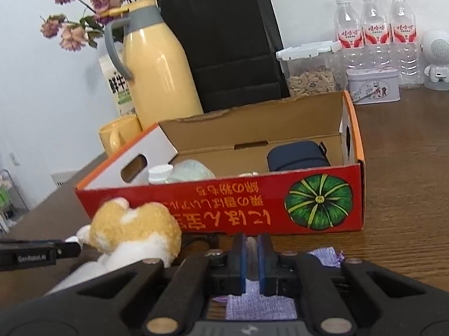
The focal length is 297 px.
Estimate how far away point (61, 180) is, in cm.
122.9
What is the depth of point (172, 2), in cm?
59.7
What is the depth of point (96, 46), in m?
0.632
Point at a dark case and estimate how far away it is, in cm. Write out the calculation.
Location: (296, 155)
Edges: (267, 159), (325, 151)
Span in the image = sqrt((325 - 267)^2 + (159 - 151)^2) = 59 px
True span: about 7.5 cm
Distance = focal length * true span / span in the image = 297 * 7.5 / 59 = 37.8 cm
